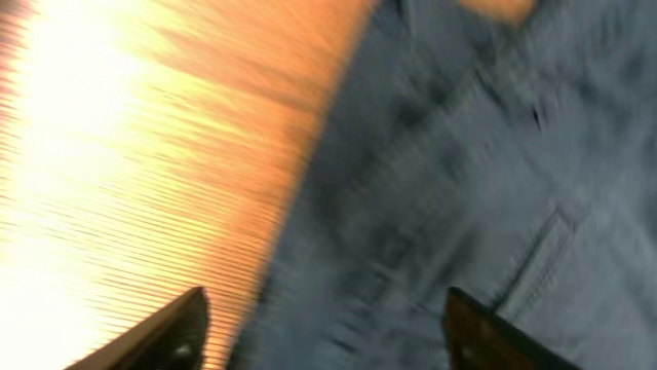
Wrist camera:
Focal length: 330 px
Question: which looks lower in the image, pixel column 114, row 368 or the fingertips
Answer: Pixel column 114, row 368.

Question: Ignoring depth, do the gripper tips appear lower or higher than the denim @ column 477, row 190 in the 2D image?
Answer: Lower.

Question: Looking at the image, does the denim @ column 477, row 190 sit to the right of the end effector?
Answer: yes

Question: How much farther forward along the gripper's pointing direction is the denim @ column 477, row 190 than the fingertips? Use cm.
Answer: Approximately 8.3 cm.

